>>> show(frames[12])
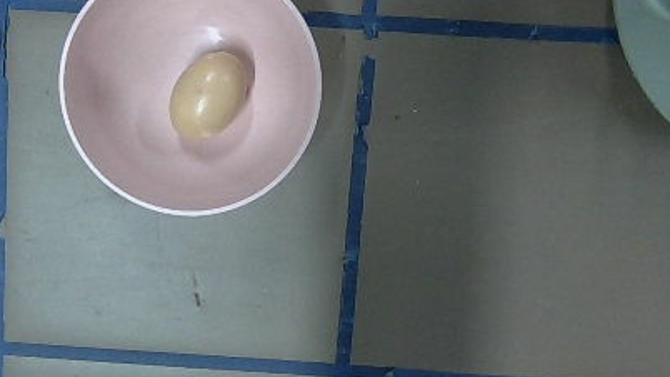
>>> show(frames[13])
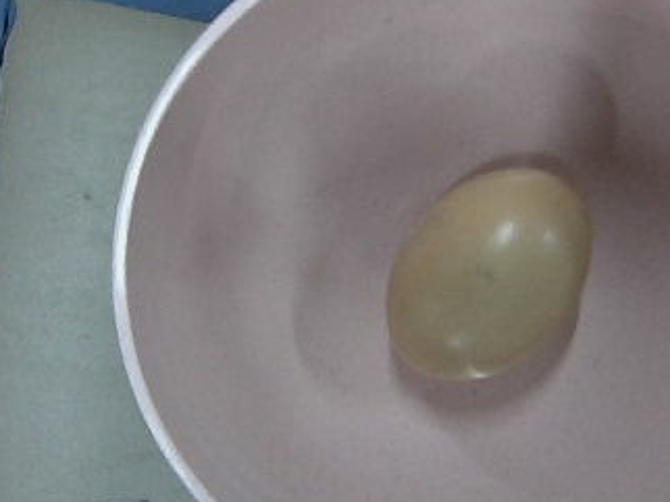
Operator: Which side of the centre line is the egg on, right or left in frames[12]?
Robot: Left
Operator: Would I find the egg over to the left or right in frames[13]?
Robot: Right
